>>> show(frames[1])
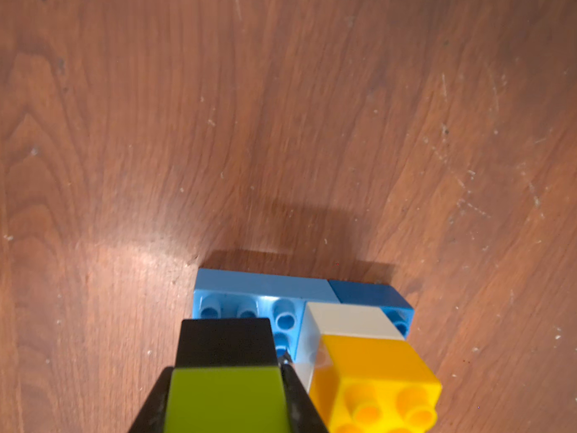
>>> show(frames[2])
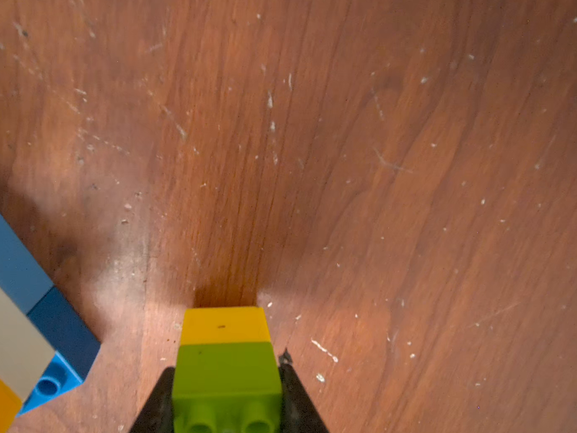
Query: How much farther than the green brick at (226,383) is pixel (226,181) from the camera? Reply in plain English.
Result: Pixel (226,181) sits 2.9 cm further back.
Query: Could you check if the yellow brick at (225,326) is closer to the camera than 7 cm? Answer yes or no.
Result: no
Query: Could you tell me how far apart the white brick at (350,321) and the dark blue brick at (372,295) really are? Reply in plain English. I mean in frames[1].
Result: My estimate is 2.9 cm.
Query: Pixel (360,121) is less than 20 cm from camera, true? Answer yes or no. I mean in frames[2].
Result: yes
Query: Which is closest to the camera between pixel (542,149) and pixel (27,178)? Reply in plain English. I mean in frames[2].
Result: Pretty sure it's pixel (27,178).
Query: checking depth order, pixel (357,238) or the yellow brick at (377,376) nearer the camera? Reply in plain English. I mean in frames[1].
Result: The yellow brick at (377,376), by the look of it.
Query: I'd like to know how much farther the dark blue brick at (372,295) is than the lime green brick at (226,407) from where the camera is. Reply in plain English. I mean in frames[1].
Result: The dark blue brick at (372,295) sits 6.7 cm further back.
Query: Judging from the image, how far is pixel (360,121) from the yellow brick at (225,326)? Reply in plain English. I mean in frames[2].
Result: roughly 8.5 cm
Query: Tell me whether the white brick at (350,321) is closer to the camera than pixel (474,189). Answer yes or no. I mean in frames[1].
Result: yes
